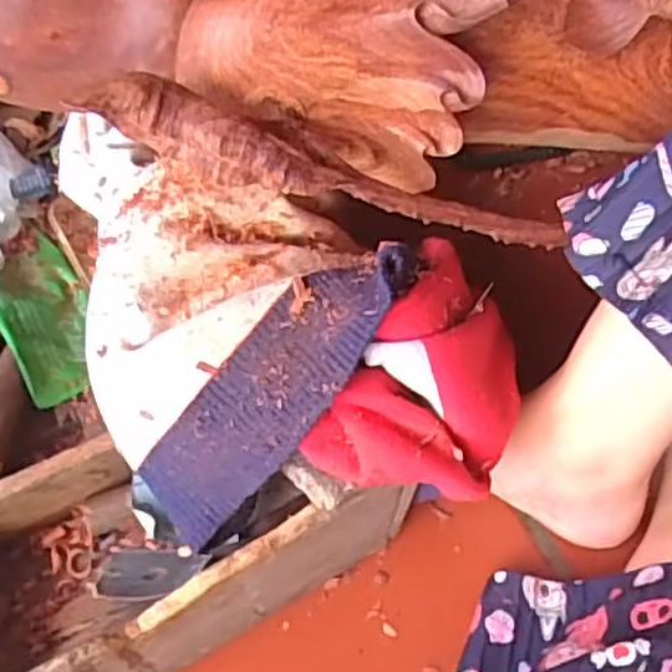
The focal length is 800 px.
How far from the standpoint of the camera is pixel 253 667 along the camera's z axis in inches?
17.67

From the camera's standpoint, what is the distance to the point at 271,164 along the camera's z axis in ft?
0.999

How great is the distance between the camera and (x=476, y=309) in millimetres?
398

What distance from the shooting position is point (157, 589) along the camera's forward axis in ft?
1.326

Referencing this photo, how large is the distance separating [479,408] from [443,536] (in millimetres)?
136

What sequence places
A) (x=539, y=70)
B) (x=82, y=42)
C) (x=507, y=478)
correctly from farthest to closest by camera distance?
(x=507, y=478), (x=539, y=70), (x=82, y=42)

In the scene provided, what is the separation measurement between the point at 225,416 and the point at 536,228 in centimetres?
17.6

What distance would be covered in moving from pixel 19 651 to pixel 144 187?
0.232 m

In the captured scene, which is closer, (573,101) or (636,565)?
(573,101)

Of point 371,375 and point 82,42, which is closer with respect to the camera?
point 82,42

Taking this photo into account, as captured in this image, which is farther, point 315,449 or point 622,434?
point 622,434

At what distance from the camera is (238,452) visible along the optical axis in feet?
1.189

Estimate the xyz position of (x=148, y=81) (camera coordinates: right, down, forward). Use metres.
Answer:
(-0.068, -0.093, 0.288)

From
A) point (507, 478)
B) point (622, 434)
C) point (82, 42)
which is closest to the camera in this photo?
point (82, 42)

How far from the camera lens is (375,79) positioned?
0.320 metres

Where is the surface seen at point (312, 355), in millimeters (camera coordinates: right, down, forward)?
(-10, 8, 353)

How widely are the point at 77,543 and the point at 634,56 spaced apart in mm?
369

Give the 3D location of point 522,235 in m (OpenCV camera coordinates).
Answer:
(0.092, -0.050, 0.392)

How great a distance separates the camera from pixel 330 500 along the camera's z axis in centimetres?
36.3

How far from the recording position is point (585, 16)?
344mm

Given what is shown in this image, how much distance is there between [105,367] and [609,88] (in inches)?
10.49

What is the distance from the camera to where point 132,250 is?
14.17 inches

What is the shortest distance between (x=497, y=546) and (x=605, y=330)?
6.41 inches
